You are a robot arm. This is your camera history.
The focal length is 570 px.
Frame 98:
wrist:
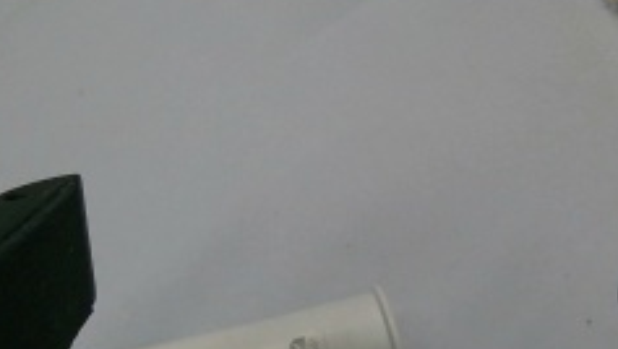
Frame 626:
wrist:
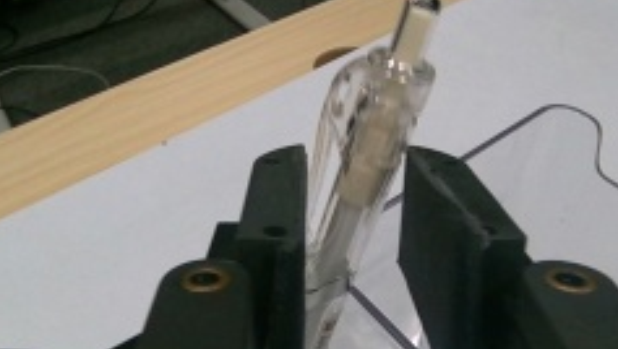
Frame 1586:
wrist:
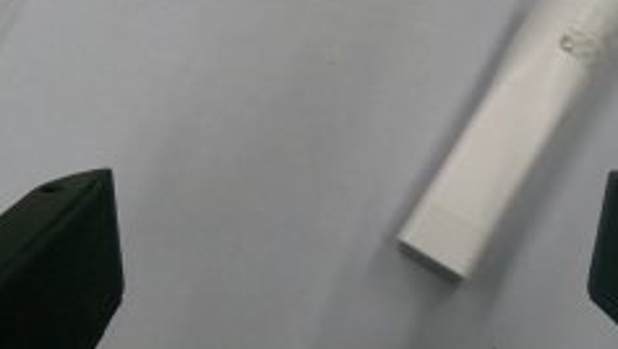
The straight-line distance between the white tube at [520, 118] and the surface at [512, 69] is 14 mm.
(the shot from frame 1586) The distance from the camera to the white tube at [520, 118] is 147 mm.
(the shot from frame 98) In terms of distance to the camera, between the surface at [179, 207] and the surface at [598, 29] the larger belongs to the surface at [598, 29].
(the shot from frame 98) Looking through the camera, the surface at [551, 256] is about 169 mm away.
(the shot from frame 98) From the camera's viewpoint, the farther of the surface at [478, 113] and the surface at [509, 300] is the surface at [478, 113].
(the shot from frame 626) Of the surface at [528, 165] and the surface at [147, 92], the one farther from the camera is the surface at [147, 92].
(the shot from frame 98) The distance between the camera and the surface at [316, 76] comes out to 227 mm.
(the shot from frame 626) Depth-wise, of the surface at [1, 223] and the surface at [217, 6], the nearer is the surface at [1, 223].
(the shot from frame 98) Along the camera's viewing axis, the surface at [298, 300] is 166 mm out.
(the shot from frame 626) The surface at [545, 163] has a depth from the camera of 163 mm.
